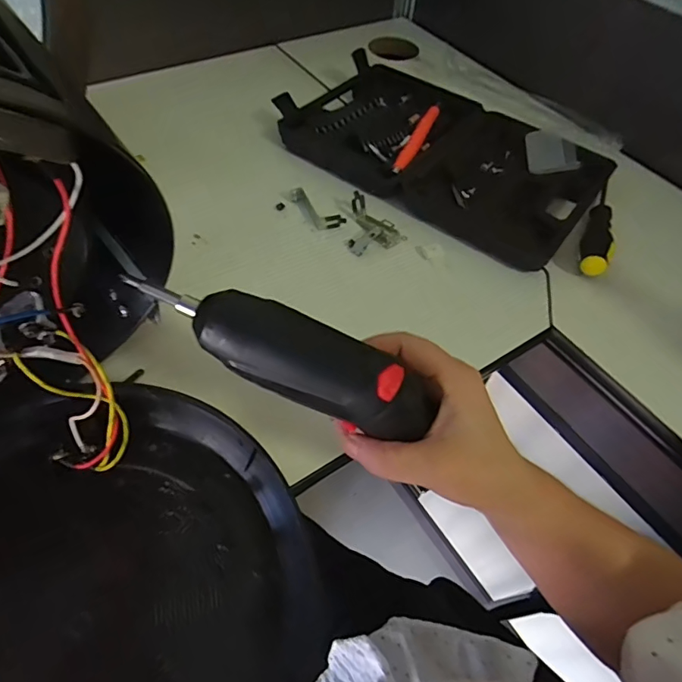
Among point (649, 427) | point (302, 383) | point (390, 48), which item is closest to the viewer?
point (302, 383)

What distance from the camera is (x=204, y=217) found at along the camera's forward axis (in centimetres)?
48.3

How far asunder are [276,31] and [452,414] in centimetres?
87.9

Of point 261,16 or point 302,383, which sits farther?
point 261,16

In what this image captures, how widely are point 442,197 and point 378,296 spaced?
14.6 cm

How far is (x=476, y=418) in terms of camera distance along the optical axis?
24.8 cm

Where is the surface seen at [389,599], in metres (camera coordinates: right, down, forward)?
(0.053, 0.285, 0.520)

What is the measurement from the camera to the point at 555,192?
0.536m

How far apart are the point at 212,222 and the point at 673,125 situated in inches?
23.71

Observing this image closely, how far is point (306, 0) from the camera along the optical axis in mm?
817

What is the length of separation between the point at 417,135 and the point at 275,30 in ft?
1.594

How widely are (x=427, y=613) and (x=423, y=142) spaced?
1.738 ft

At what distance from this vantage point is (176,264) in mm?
442

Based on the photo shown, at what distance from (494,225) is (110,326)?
38.1cm

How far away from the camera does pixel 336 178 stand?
522 mm

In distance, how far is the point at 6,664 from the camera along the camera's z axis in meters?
0.258

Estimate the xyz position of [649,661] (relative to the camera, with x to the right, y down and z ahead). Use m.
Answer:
(0.153, 0.159, 0.234)

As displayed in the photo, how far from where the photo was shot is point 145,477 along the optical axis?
312 mm

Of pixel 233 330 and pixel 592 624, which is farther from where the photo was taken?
pixel 592 624

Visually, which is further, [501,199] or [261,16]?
[261,16]

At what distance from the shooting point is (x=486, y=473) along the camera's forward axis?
0.244 m

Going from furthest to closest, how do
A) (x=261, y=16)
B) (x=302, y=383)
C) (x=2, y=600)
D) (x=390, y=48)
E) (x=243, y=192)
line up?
(x=261, y=16), (x=390, y=48), (x=243, y=192), (x=2, y=600), (x=302, y=383)

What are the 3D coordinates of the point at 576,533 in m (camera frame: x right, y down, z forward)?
(0.140, 0.115, 0.280)
